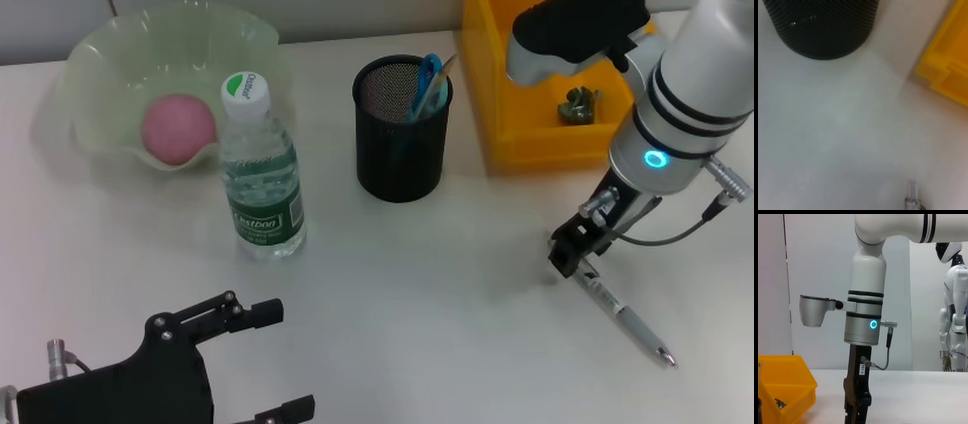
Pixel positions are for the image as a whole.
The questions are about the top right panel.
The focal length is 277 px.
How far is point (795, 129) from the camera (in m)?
0.200
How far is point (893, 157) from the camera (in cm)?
19.8
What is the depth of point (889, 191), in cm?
19.4
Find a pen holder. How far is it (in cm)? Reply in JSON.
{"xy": [820, 27], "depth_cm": 16.3}
